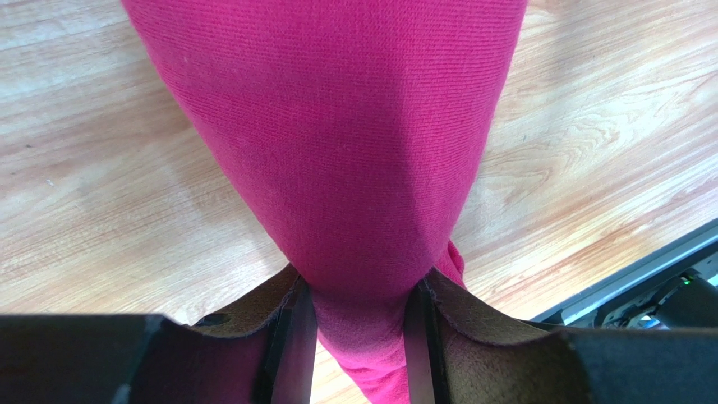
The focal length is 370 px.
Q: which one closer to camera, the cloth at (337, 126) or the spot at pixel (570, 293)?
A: The cloth at (337, 126).
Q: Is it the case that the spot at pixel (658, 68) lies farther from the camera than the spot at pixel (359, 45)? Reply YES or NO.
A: YES.
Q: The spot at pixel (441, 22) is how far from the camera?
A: 6.6 centimetres.
